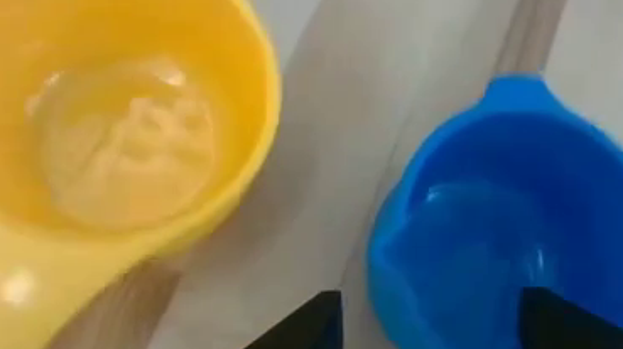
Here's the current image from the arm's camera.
Suppose the yellow cup at 90,147 leans over sideways onto the blue cup at 527,265. Which side of the yellow cup at 90,147 should be propped, right or left, camera's view?
right
Loading items starting from the right side of the image, is the blue cup at 527,265 loaded after or before the yellow cup at 90,147?
before
